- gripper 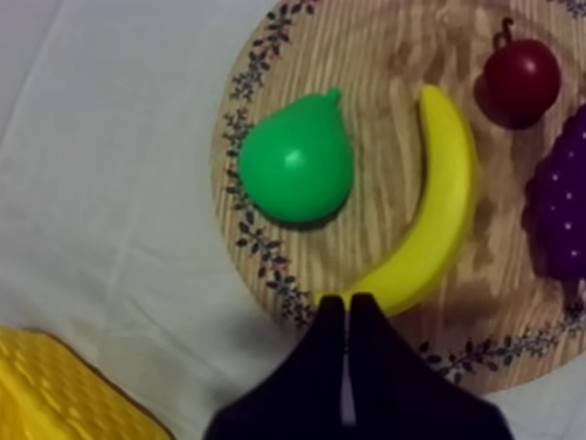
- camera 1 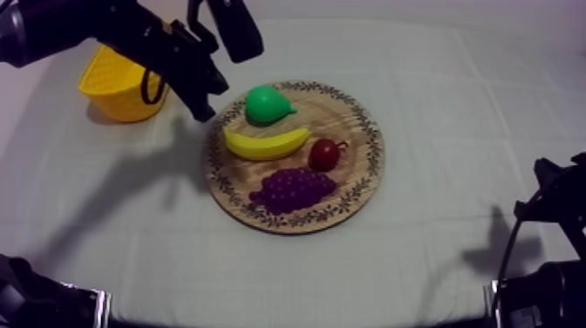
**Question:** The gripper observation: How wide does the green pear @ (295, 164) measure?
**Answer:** 2.7 in

